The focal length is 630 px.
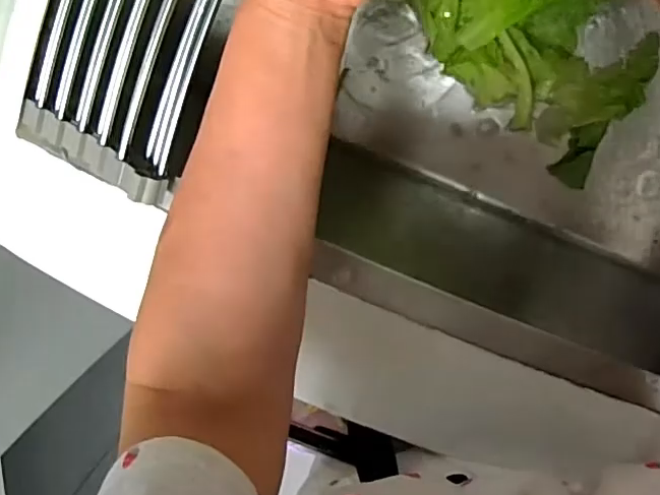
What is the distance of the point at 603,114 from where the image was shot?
1.577 feet

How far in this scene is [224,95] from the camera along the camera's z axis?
0.279m

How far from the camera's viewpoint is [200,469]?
23.5 cm

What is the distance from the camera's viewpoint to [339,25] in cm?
28.4

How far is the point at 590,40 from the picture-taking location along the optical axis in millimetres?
473

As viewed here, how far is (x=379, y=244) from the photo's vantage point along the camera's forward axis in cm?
58.6

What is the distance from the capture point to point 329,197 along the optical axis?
1.927 ft

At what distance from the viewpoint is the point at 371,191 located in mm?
573

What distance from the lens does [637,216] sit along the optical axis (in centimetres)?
50.4
